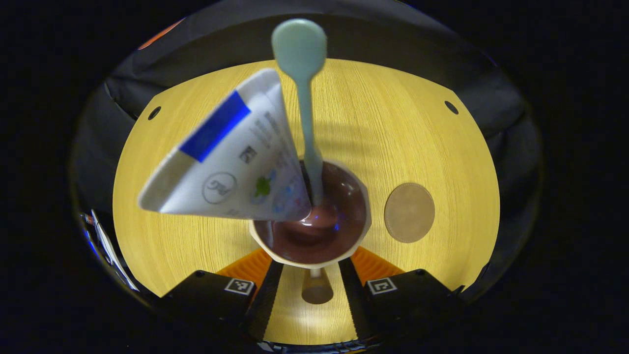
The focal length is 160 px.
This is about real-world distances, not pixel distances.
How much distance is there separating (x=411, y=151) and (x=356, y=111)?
151mm

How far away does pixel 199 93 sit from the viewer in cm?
29.8

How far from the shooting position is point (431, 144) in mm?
283

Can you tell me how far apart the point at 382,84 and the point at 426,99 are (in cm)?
15.3

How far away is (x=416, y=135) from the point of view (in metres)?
0.286

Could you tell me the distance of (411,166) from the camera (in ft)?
0.879

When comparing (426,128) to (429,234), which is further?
(426,128)

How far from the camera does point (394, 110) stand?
11.82 inches

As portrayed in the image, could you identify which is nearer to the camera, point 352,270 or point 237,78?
point 352,270

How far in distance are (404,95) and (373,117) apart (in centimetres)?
16.3

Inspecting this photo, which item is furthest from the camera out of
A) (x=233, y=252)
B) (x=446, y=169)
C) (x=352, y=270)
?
(x=446, y=169)

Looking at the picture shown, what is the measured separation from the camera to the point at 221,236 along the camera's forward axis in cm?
21.1

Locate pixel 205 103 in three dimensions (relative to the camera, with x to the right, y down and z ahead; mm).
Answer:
(-280, -231, 295)

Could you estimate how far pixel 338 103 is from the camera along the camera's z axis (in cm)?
29.8

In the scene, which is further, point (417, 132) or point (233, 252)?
point (417, 132)

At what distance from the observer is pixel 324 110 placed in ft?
0.951

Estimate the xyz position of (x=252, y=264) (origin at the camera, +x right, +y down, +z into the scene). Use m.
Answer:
(-0.043, 0.070, 0.093)

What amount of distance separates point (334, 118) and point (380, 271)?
0.964 feet

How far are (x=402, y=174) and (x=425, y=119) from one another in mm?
210

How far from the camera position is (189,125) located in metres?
0.284

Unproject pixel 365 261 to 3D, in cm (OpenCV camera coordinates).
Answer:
(4.0, 6.8, 9.7)

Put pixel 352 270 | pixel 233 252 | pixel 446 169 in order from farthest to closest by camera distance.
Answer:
1. pixel 446 169
2. pixel 233 252
3. pixel 352 270

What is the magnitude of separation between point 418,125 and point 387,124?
0.096 metres
